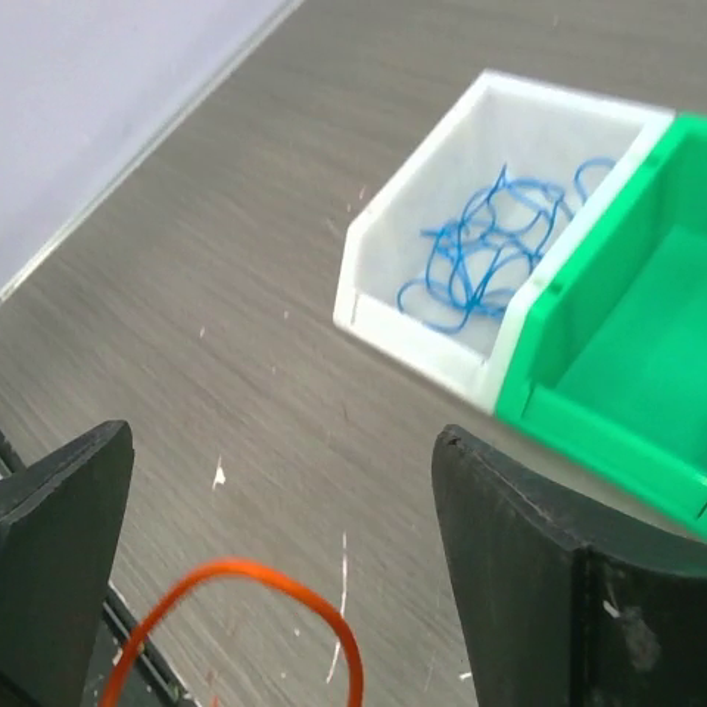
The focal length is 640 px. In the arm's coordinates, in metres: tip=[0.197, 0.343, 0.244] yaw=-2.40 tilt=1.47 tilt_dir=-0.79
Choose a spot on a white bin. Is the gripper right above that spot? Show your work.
White bin: at (525, 125)
Where the gripper would land: (449, 623)
Gap right in the picture ~ 0.098 m
Gap up in the picture ~ 0.278 m
Picture right, in the arm's axes = (cos(yaw), sin(yaw)) = (cos(-2.40), sin(-2.40)) = (-0.737, -0.675)
Picture up, in the arm's axes = (-sin(yaw), cos(yaw)) = (0.675, -0.737)
Move = gap right * picture right + gap up * picture up = 0.098 * (-0.737, -0.675) + 0.278 * (0.675, -0.737) = (0.115, -0.271) m
Goal = tip + move = (0.197, 0.343) + (0.115, -0.271) = (0.312, 0.072) m
Length of the move = sqrt(0.115**2 + (-0.271)**2) = 0.294 m
Lined up (within 0.02 m)? 0.294 >= 0.02, so no
